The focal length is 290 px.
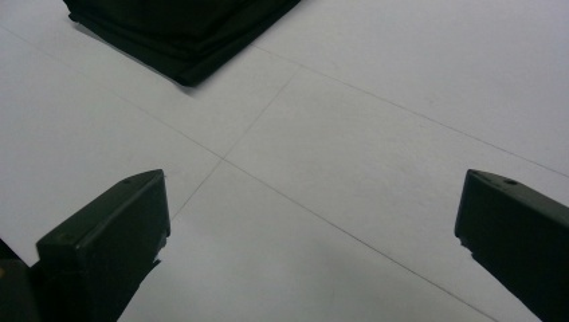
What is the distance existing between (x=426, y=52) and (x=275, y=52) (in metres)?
0.113

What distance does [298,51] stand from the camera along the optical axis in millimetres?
225

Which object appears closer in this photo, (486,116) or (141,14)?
(486,116)

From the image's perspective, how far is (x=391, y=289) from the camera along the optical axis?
0.465ft

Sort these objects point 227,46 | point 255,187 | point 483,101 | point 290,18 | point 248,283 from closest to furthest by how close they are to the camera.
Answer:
1. point 248,283
2. point 255,187
3. point 483,101
4. point 227,46
5. point 290,18

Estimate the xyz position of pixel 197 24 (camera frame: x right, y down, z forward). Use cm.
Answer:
(-6.5, -10.2, 21.8)

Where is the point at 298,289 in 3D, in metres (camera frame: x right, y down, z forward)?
(0.007, 0.064, 0.144)

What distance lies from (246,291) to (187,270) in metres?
0.033

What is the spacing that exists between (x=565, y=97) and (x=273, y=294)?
0.225 m

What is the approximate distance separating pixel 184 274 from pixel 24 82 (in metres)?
0.210

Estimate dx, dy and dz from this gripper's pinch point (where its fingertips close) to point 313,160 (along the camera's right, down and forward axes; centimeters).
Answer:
(0.9, -0.7, 6.6)

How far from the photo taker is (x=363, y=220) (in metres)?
0.159

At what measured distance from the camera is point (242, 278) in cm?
14.8

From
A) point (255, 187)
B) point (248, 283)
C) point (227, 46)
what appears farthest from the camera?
point (227, 46)

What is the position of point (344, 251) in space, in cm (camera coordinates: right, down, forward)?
(3.1, 4.7, 15.1)

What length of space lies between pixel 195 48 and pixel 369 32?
136 mm

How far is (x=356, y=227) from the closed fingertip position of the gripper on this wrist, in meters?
0.062

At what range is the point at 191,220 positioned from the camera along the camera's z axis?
16.4 cm

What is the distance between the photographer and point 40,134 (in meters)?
0.201

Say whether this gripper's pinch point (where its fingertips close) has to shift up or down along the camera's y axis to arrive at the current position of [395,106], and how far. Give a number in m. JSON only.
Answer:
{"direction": "up", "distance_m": 0.043}

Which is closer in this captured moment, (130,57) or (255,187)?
(255,187)

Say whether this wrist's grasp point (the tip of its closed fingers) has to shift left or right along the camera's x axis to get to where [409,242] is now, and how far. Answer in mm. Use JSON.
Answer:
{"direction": "right", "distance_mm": 57}

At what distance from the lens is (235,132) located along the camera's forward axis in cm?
19.2

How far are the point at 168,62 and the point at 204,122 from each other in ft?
0.207

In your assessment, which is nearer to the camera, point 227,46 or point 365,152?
point 365,152

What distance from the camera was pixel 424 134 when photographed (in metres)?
0.183

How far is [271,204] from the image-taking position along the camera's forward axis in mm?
166
